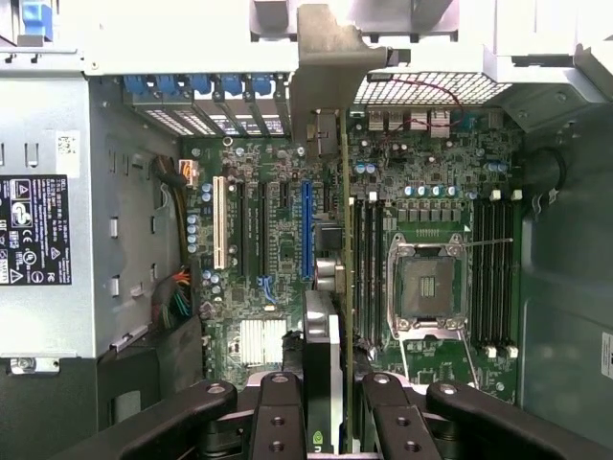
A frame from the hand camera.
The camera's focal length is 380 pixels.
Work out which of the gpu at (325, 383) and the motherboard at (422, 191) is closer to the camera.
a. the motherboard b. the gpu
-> b
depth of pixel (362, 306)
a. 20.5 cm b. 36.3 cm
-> b
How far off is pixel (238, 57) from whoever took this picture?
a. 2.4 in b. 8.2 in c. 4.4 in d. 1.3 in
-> b
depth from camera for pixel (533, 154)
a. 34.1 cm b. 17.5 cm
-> a
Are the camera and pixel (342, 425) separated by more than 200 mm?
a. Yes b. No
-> b
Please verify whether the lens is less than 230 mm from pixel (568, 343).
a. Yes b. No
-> b
